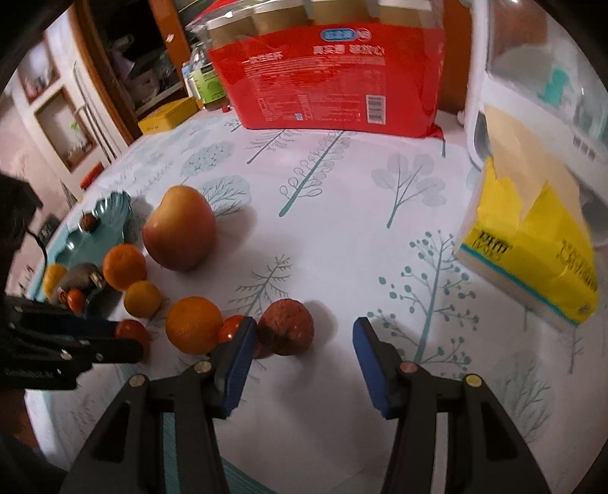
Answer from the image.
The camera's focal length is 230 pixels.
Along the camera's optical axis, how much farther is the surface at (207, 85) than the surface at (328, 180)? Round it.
0.15 m
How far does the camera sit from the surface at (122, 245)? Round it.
0.17 m
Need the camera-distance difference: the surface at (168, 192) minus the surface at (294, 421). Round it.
0.04 m
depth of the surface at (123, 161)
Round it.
0.41 m
